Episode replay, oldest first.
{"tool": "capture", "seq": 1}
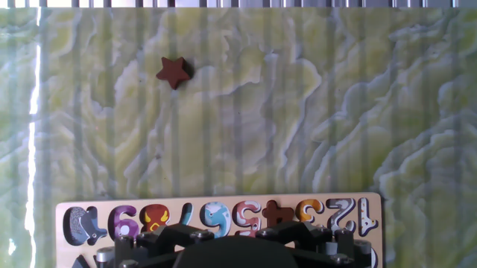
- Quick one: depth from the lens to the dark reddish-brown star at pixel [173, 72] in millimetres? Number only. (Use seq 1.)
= 408
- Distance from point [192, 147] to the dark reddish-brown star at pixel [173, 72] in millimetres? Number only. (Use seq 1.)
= 95
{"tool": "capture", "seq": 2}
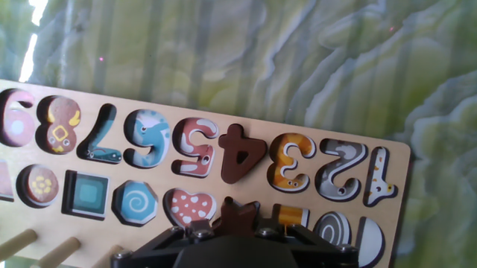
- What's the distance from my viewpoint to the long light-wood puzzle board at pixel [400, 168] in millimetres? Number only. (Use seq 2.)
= 264
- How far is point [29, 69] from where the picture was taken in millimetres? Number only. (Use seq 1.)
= 419
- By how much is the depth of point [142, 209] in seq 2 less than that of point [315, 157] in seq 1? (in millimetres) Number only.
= 146
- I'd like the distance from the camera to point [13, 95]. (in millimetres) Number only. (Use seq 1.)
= 418
